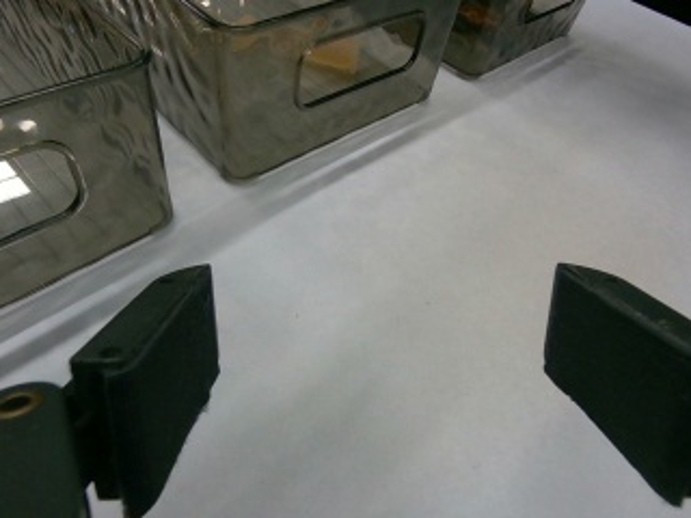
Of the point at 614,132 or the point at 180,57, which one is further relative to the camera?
the point at 614,132

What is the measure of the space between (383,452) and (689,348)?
0.110 metres

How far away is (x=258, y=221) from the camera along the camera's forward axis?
0.692ft

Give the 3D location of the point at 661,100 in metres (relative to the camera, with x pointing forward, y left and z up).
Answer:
(0.343, -0.234, 0.117)

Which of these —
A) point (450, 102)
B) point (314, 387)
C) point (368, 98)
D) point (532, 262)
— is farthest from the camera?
point (450, 102)

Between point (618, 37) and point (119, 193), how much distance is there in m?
0.432

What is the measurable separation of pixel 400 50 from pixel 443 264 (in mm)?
117

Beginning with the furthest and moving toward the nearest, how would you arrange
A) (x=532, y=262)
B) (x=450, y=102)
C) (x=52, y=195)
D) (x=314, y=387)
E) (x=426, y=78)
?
(x=450, y=102), (x=426, y=78), (x=532, y=262), (x=52, y=195), (x=314, y=387)

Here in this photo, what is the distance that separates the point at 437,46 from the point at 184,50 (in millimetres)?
140

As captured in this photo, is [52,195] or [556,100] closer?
[52,195]

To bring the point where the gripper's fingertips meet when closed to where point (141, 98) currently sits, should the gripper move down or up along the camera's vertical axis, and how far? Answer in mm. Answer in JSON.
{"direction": "up", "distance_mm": 59}

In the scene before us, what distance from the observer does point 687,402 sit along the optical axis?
0.066m

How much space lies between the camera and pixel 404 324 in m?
0.188

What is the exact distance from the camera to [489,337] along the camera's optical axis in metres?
0.190

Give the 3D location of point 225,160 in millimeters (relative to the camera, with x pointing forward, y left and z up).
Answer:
(214, 55, 45)

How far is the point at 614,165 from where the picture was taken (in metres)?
0.281

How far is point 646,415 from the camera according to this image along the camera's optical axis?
2.88 inches

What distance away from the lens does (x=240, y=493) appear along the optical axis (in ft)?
0.465

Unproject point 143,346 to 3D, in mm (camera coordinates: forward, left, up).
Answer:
(67, 29, -13)

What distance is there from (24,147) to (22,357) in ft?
0.237

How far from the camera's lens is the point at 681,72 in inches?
14.90

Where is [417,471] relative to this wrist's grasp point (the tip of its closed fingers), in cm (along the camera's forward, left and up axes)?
(4.1, -1.4, -6.4)

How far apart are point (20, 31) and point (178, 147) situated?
10.7 cm

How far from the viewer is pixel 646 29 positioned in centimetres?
42.7

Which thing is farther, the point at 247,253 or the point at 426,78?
the point at 426,78

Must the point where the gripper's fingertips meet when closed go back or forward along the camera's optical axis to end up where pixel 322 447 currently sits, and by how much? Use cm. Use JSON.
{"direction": "forward", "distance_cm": 4.1}

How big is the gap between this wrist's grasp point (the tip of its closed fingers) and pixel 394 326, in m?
0.078
